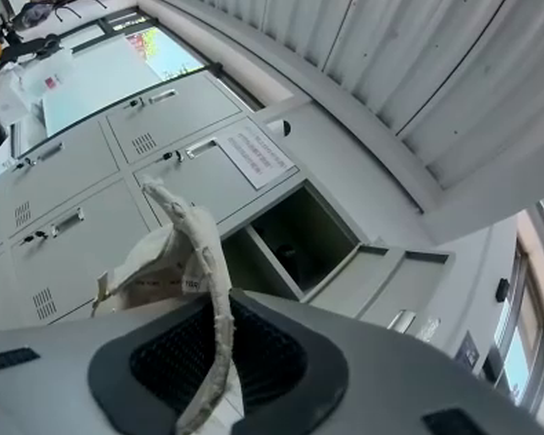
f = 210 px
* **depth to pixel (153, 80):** 1.6 metres.
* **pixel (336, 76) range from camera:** 1.4 metres.
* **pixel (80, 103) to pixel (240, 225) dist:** 2.2 metres.
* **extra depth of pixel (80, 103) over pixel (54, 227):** 0.9 metres.
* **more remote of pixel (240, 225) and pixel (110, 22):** Pixel (110, 22).
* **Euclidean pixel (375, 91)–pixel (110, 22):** 4.0 metres.
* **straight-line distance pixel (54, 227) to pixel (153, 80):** 2.0 metres.
